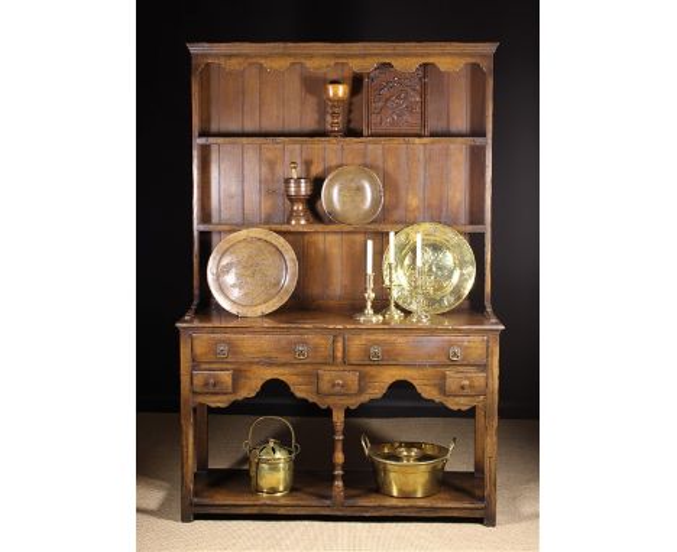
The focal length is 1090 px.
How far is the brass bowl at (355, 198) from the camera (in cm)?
493.4
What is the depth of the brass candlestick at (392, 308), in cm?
460.9
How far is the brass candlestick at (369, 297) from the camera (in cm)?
464.5
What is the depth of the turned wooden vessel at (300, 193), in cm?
487.1
